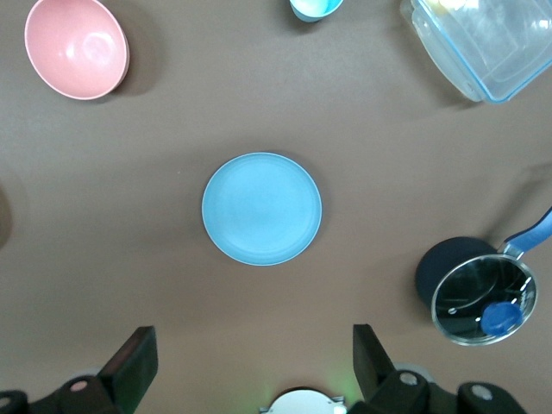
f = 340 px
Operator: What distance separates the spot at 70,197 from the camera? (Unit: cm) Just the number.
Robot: 57.4
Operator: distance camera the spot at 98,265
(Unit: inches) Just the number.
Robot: 24.2
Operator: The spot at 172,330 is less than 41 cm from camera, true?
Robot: nope
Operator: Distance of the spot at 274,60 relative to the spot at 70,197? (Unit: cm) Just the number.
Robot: 41.6
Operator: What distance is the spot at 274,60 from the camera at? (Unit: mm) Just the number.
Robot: 509
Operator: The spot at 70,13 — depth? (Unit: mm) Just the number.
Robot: 465
